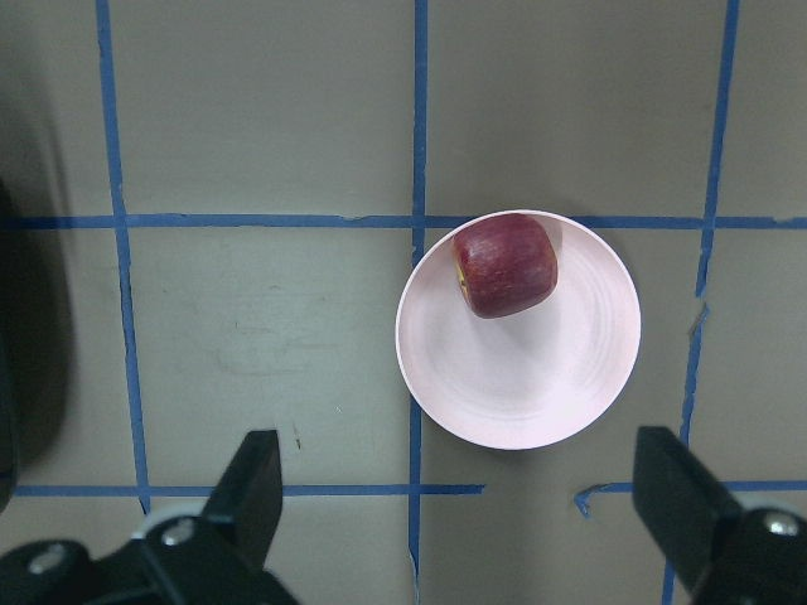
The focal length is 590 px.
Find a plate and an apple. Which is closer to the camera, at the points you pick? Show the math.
Plate: at (520, 381), depth ≈ 50.3 cm
Apple: at (506, 259), depth ≈ 40.6 cm
Compare the depths: 40.6 < 50.3
Closer to the camera: apple
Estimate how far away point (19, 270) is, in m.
0.478
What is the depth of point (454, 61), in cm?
45.7
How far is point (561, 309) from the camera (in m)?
0.493
